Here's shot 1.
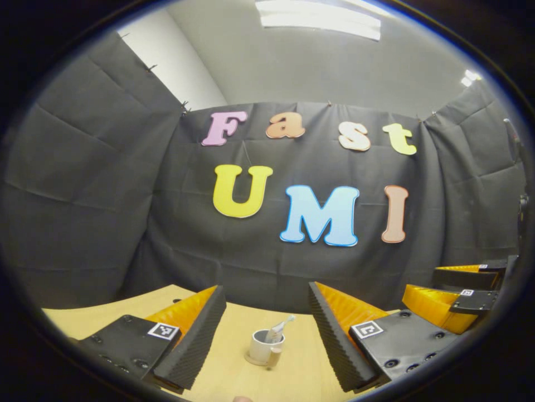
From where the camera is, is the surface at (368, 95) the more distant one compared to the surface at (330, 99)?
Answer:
no
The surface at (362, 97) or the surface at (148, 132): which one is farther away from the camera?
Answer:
surface at (362, 97)
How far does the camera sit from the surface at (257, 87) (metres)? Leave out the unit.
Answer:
2.60
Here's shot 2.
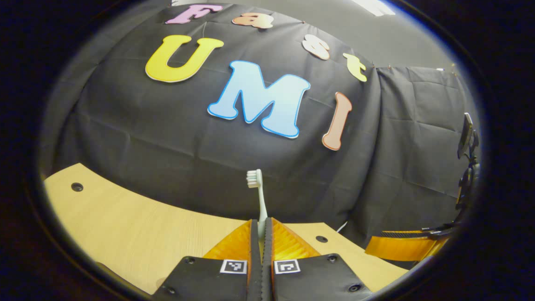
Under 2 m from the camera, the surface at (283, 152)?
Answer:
yes
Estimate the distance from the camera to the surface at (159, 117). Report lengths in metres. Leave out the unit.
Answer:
0.47
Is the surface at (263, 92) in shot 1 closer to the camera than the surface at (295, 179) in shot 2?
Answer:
no
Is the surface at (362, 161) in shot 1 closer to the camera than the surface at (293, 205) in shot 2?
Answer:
no
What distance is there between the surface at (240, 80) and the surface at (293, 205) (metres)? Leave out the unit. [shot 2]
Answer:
0.72
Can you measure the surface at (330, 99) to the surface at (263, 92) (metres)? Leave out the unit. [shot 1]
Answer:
1.22
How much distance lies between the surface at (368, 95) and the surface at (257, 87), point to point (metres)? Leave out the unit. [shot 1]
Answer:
1.94
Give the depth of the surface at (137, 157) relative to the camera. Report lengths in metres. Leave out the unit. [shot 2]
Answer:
0.44
